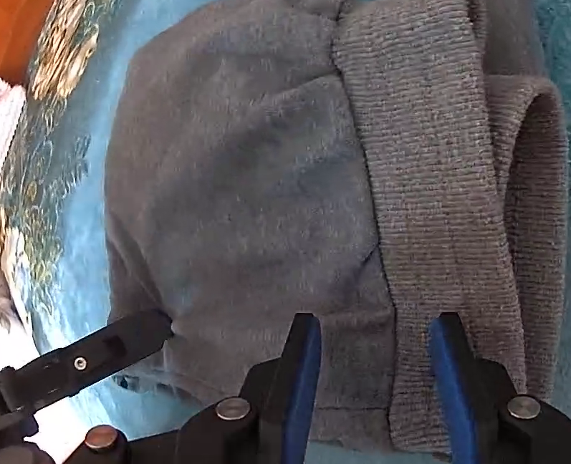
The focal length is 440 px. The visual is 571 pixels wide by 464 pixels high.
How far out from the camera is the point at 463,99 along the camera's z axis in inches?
4.11

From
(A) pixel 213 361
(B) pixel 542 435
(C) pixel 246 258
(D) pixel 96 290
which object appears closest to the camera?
(B) pixel 542 435

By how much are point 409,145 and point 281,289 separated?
6.6 centimetres

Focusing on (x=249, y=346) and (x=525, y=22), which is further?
(x=249, y=346)

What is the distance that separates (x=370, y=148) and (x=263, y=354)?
0.085 m

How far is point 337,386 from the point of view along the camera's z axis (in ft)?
0.464

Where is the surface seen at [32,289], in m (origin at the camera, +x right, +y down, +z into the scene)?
(-0.335, 0.076, 0.506)

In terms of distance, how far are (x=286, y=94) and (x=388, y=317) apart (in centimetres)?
7.6

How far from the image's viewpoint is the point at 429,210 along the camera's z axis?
115 mm

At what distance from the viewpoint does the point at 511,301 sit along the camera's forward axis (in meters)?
0.104

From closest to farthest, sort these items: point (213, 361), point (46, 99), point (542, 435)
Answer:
point (542, 435) → point (213, 361) → point (46, 99)

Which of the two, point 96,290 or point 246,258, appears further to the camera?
point 96,290

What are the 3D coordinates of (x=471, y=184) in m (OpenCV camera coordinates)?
(0.048, -0.012, 0.106)

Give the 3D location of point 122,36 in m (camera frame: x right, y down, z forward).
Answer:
(-0.182, -0.202, 0.416)

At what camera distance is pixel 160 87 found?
18.3 centimetres

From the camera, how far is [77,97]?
0.489 m

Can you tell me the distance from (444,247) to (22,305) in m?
0.605

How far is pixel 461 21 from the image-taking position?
10.2 centimetres

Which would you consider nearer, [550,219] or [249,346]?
[550,219]

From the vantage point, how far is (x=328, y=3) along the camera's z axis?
139 millimetres

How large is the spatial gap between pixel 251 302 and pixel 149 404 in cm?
18.7

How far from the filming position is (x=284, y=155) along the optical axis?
141mm

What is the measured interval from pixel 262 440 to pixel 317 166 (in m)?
0.085
